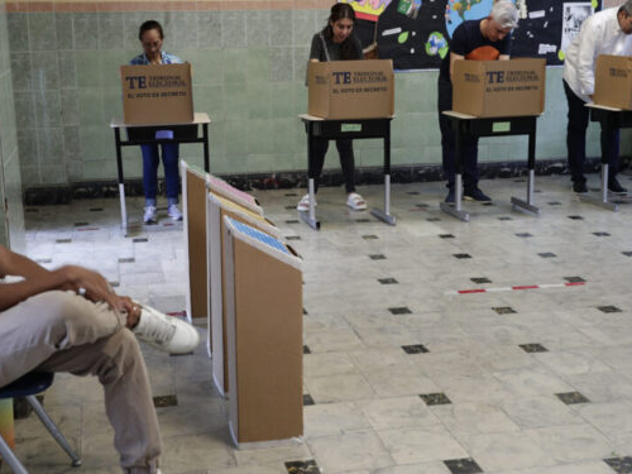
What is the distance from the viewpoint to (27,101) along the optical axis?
7108 mm

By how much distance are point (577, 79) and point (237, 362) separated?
212 inches

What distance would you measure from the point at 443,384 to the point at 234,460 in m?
1.03

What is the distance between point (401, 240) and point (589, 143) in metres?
3.56

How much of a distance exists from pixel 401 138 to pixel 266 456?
562cm

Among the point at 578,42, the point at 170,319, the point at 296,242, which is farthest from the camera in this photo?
the point at 578,42

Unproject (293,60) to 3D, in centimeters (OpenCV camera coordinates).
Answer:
(-20, -162, 768)

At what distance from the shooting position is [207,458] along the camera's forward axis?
2.83 m

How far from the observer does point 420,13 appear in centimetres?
778

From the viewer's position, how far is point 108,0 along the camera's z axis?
23.5 feet

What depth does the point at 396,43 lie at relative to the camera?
7.83 metres

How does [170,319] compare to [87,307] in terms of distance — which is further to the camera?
[170,319]

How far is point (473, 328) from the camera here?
13.6 feet

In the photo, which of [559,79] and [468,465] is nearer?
[468,465]

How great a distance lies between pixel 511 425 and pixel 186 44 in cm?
528

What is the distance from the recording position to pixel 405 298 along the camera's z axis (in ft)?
15.1

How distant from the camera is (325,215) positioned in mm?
6766

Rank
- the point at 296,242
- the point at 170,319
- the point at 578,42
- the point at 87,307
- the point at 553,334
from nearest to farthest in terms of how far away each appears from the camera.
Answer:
1. the point at 87,307
2. the point at 170,319
3. the point at 553,334
4. the point at 296,242
5. the point at 578,42

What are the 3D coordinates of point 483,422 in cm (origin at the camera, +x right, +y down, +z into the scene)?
(61, 68, 311)

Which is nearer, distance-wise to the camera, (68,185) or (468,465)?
(468,465)

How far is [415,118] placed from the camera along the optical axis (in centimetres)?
809

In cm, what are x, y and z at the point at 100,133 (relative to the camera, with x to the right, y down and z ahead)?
(-194, -93, 746)

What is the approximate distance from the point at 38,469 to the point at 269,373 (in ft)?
2.72
